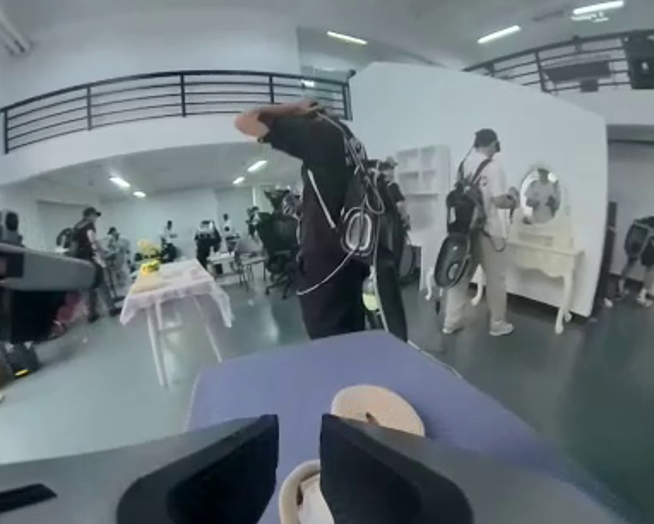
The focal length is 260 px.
the point at [124, 93] or the lid at [372, 406] farther away: the point at [124, 93]
camera range to the point at [204, 273]: 1.69 m
distance from camera to the point at [117, 91]: 2.74 m
range the lid at [372, 406] to the point at [204, 273]: 1.54 m
less depth (the point at [154, 101] vs the point at [493, 194]): the point at [493, 194]
the point at [192, 107] range from camera: 3.34 m
the point at [382, 129] depth (from camera): 3.79 m
